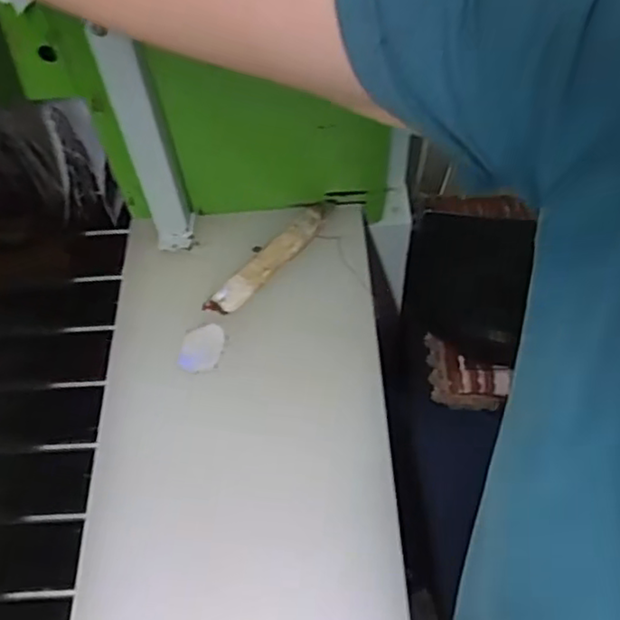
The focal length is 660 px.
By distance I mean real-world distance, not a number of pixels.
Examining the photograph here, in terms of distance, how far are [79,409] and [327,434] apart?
0.819ft

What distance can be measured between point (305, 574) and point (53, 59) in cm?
45.4

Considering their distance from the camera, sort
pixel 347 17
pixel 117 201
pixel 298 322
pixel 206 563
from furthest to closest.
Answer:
pixel 117 201
pixel 298 322
pixel 206 563
pixel 347 17

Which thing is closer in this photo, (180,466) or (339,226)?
(180,466)

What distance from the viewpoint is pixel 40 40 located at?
514mm

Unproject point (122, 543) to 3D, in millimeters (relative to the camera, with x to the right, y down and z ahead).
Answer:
(-143, 178, 505)

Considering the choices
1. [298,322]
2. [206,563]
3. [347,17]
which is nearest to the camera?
[347,17]

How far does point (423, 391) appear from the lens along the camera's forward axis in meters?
0.820

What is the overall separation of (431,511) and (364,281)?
0.263 meters

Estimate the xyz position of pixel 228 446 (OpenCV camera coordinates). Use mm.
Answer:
(-67, 111, 538)

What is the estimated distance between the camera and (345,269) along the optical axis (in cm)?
63.2

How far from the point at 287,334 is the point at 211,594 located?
222 mm

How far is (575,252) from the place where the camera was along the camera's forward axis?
10.11 inches

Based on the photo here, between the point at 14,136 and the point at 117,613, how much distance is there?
1.402 ft

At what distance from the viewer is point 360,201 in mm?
674

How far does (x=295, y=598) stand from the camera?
512 millimetres

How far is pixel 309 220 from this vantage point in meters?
0.651

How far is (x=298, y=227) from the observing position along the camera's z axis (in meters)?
0.648

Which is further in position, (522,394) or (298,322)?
(298,322)

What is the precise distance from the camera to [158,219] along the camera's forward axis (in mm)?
644

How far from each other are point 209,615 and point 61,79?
440 millimetres

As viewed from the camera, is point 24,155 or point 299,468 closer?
point 299,468

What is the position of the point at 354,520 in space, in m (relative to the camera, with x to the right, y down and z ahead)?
(0.036, 0.170, 0.535)
